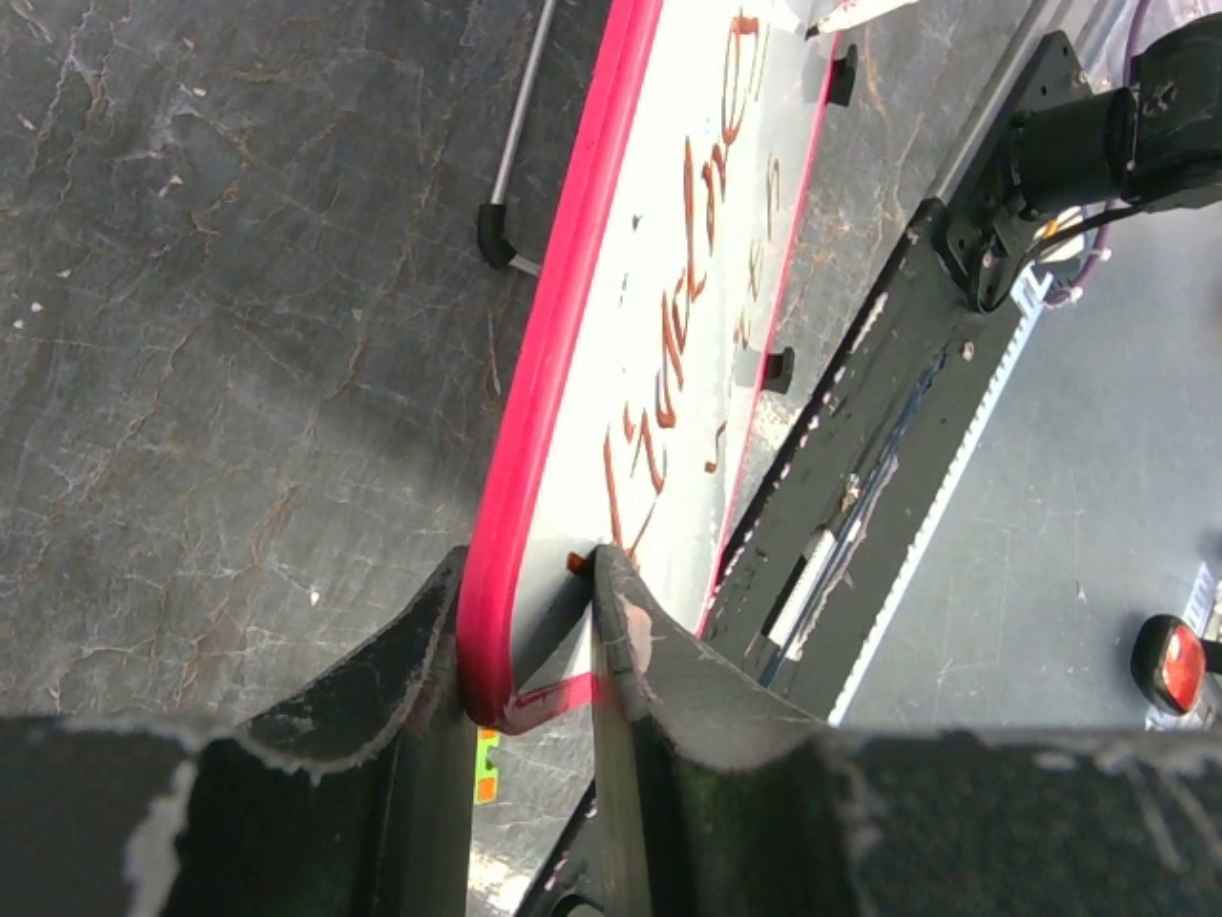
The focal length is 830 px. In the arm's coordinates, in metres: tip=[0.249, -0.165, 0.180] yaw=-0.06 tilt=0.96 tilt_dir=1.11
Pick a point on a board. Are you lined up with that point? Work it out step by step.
Board: at (629, 411)
Spot straight below the gripper: (302, 503)
Gap right in the image ≈ 0.011 m
Gap up in the image ≈ 0.027 m
Image right, in the arm's axes = (cos(yaw), sin(yaw)) = (cos(-0.06), sin(-0.06)) = (0.998, -0.060)
Image up, in the arm's axes = (-sin(yaw), cos(yaw)) = (0.060, 0.998)
Move = gap right × image right + gap up × image up = 0.011 × (0.998, -0.060) + 0.027 × (0.060, 0.998) = (0.013, 0.026) m
Target = tip + move = (0.249, -0.165) + (0.013, 0.026) = (0.262, -0.139) m
Distance to move = √(0.013² + 0.026²) = 0.029 m
Lined up (within 0.02 m)? 0.029 ≥ 0.02, so no
